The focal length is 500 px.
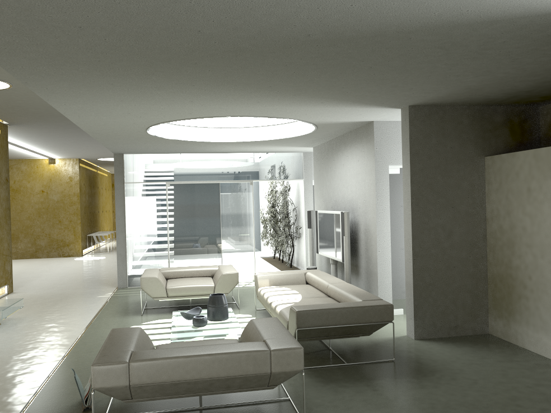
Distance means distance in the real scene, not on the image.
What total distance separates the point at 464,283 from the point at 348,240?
1724 mm

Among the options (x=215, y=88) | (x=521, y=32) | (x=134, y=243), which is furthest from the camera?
(x=134, y=243)

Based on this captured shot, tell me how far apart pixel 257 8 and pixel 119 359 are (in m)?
2.45

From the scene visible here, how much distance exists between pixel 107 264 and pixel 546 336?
38.9 feet

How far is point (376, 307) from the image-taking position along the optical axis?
4.96 meters

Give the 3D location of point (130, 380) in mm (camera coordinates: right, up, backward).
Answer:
(-989, -1183, -3369)

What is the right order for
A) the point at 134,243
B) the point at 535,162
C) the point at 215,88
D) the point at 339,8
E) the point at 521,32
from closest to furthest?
the point at 339,8 → the point at 521,32 → the point at 215,88 → the point at 535,162 → the point at 134,243

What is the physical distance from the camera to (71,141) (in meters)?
12.4

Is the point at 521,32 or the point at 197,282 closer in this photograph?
the point at 521,32

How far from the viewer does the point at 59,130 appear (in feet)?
34.8

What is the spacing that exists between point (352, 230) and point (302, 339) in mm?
3018

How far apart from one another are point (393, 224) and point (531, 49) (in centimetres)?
361

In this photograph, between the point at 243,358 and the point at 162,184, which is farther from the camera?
the point at 162,184

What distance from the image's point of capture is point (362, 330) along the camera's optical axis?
505 cm

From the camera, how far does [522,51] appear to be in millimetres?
3702

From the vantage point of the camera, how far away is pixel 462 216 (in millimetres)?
5851

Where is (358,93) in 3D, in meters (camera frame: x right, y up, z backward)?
(0.83, 1.13, -4.98)

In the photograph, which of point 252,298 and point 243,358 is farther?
point 252,298

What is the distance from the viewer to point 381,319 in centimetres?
498

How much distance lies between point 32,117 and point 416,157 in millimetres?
6929

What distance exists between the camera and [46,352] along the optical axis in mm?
5596

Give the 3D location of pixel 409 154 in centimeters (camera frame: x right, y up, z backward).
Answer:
(154, 60, -573)

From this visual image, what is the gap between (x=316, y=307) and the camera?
4918mm
